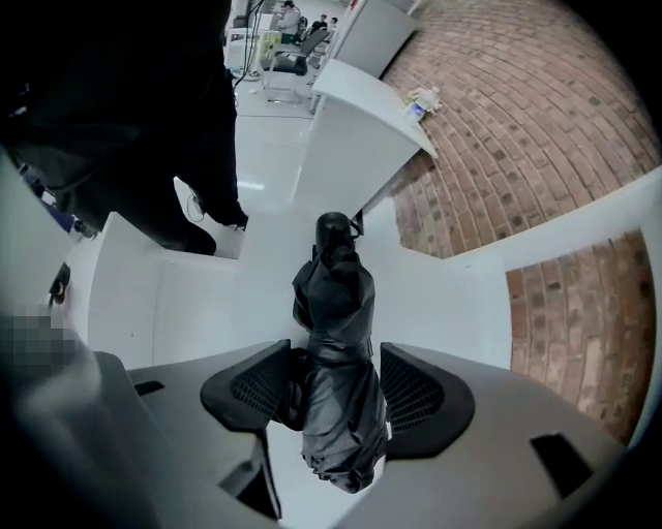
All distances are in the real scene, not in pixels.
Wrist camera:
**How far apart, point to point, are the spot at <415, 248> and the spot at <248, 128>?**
171.2 centimetres

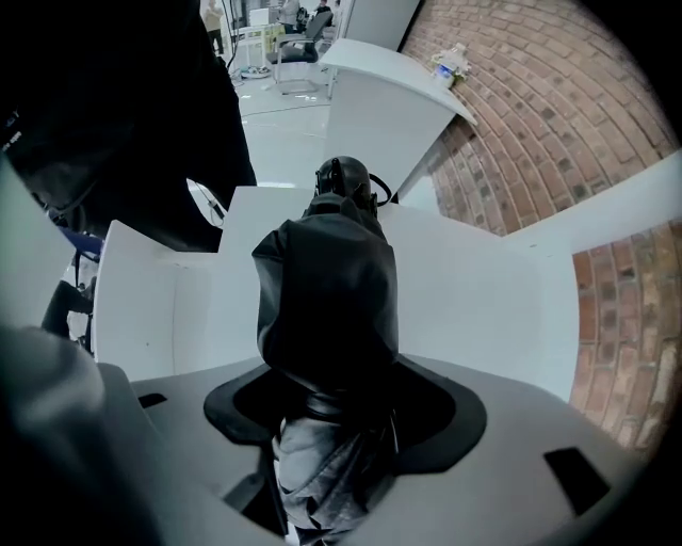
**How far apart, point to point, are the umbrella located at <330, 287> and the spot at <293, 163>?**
132.1 centimetres

